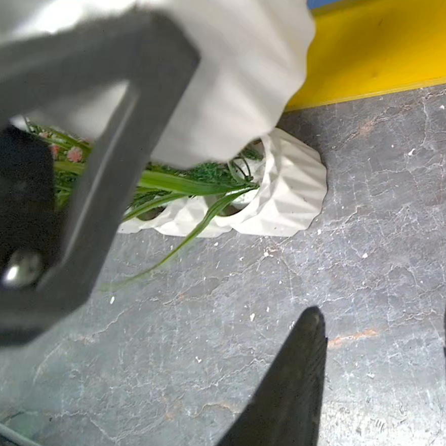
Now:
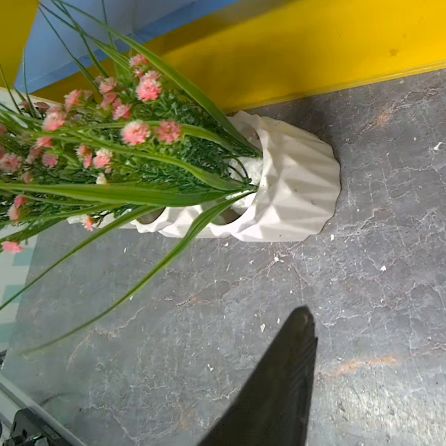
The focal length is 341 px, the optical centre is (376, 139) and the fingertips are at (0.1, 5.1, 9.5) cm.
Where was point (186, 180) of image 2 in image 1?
[205, 172]
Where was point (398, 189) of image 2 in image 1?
[378, 188]
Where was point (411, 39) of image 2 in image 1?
[390, 64]
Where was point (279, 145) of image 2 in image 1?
[279, 148]
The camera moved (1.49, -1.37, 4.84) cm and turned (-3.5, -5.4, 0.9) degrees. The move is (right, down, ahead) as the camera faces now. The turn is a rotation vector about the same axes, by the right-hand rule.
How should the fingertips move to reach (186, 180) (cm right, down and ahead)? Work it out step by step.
Same point in image 1: (205, 172)
Lens distortion: small
Corrected for the turn = (205, 172) rotated by (3.5, 5.4, -0.9) degrees = (244, 152)
Parallax in x = 244 - 186 = 58 px
Pixels from centre = 244 - 376 = -132 px
Depth = (focal length * move right - pixels from centre * move ahead) / parallax = (341 * 1.49 - (-132) * 4.84) / 58 = (508.09 - (-638.88)) / 58 = 1146.97 / 58 = 19.8 cm
Right of the camera ~ -11.1 cm
Down from the camera ~ 2.2 cm
From the fingertips = (right, down, depth) - fingertips = (-11.1, 2.2, 19.8) - (0.1, 5.1, 9.5) = (-11.2, -2.9, 10.3) cm
Between the fingers? no
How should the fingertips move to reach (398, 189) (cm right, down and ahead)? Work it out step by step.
Same point in image 1: (378, 188)
Lens distortion: small
Corrected for the turn = (378, 188) rotated by (3.5, 5.4, -0.9) degrees = (411, 167)
Parallax in y = 167 - 189 = -22 px
Pixels from centre = 167 - 139 = 28 px
Depth = (focal length * move down - pixels from centre * move ahead) / parallax = (341 * (-1.37) - 28 * 4.84) / (-22) = (-467.17 - 135.52) / (-22) = -602.69 / (-22) = 27.4 cm
Right of the camera ~ 1.8 cm
Down from the camera ~ 3.7 cm
From the fingertips = (right, down, depth) - fingertips = (1.8, 3.7, 27.4) - (0.1, 5.1, 9.5) = (1.7, -1.4, 17.9) cm
Between the fingers? no
